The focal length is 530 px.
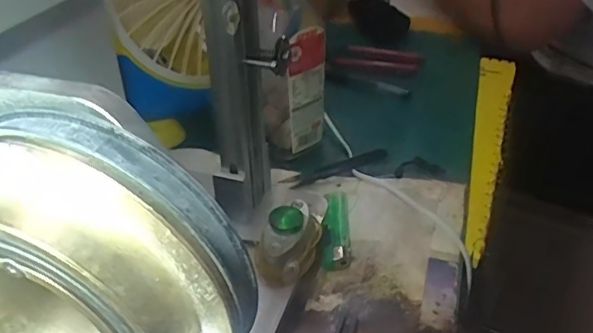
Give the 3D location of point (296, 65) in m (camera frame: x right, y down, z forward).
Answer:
(0.000, -0.083, 0.439)

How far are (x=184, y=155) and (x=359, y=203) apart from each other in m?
0.174

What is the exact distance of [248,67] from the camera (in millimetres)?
338

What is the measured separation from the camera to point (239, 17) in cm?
31.3

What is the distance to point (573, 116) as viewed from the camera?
0.851 m

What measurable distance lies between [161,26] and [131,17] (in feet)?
0.133

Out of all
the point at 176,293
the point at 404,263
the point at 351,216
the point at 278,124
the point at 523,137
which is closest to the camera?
the point at 176,293

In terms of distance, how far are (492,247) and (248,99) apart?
93.4 centimetres

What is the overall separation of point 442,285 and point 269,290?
11.8 cm

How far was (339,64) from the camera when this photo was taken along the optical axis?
2.037 feet

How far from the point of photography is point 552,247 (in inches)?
42.98

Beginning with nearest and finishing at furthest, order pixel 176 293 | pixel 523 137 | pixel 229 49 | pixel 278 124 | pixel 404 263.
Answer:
1. pixel 176 293
2. pixel 229 49
3. pixel 404 263
4. pixel 278 124
5. pixel 523 137

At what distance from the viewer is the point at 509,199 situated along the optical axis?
1.060 m

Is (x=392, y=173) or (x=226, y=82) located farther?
(x=392, y=173)

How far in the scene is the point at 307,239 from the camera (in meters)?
0.362

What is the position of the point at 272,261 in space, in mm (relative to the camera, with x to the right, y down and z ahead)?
(-16, 61, 341)

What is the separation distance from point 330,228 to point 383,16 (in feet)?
1.382

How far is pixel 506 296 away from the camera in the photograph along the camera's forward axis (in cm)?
118.7

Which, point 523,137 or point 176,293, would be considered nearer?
point 176,293

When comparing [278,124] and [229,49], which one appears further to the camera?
[278,124]

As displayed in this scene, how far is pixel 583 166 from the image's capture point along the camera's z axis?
95.3 centimetres

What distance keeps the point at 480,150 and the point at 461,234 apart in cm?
11.6

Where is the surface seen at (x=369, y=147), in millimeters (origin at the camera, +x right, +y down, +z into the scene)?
(85, -22, 618)
